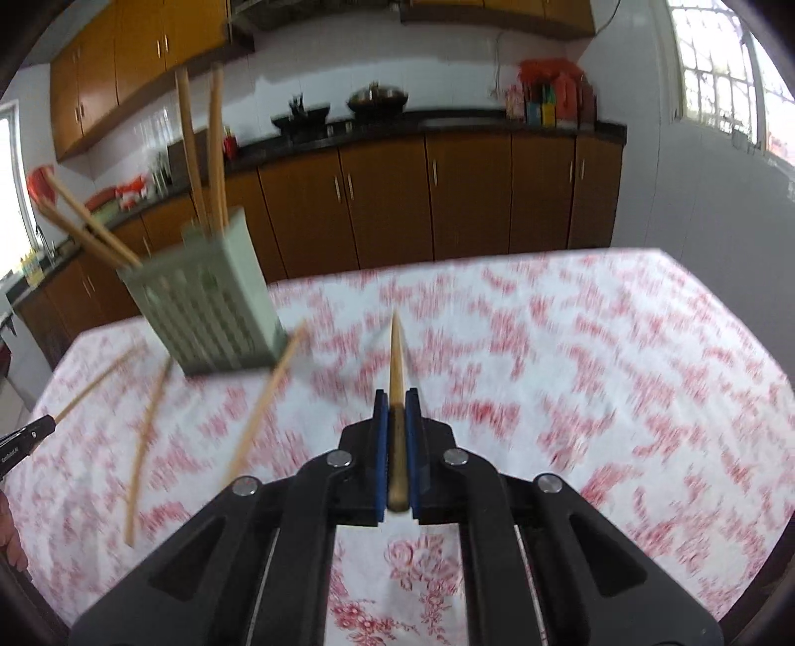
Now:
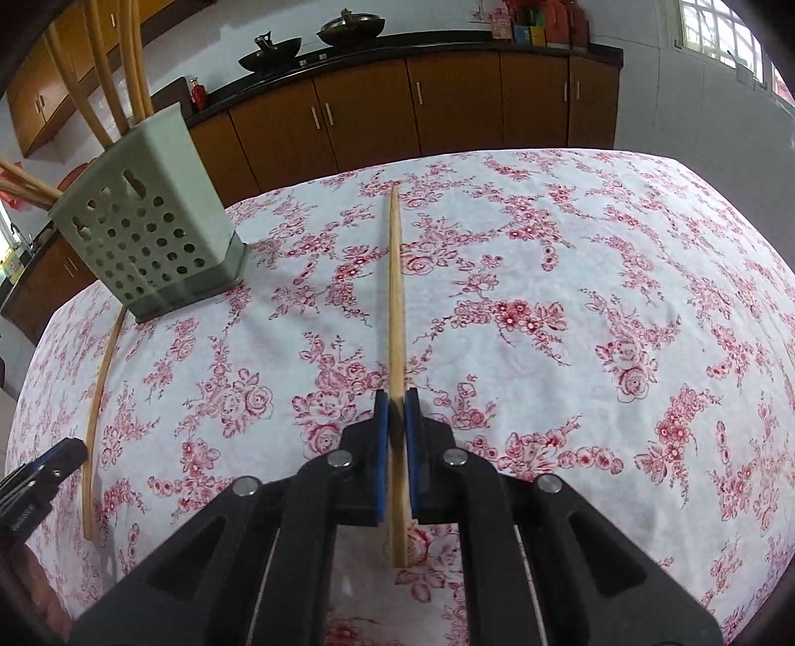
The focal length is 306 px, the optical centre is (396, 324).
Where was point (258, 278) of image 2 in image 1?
[298, 365]
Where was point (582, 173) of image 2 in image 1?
[563, 283]
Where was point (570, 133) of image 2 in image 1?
[573, 214]
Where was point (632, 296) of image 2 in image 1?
[577, 398]
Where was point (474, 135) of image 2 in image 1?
[483, 215]
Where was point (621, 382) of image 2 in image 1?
[553, 461]
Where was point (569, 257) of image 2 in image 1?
[534, 365]
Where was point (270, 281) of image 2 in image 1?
[308, 368]
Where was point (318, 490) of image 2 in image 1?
on the gripper
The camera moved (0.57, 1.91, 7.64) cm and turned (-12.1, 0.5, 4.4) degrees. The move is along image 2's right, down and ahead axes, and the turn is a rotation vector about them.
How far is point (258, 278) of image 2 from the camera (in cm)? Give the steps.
In image 1: (298, 365)
Lens distortion: too large to triangulate
Depth by eye ~ 20.7 cm
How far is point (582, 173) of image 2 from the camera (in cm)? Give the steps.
In image 1: (563, 283)
Lens distortion: too large to triangulate
Depth by eye ~ 25.1 cm
